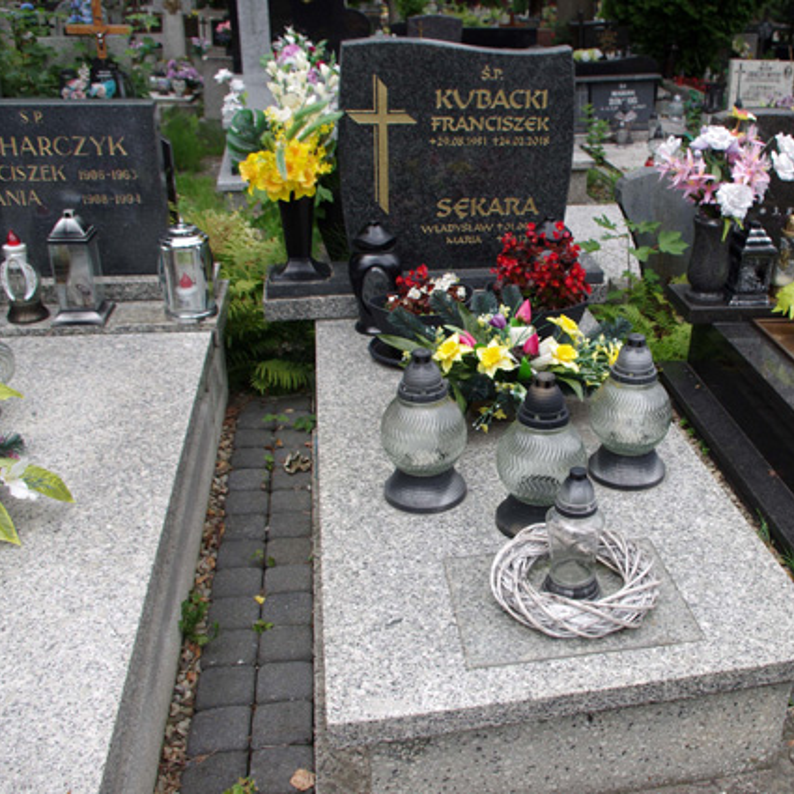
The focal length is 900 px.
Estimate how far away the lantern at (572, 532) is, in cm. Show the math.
Edge pixels: (574, 467), (572, 600)
Physical span ≈ 24.2 cm
Apparent span = √((574 − 572)² + (600 − 467)²) = 133 px
Distance = focal length × physical span / apparent span = 900 × 24.2 / 133 = 163.8 cm
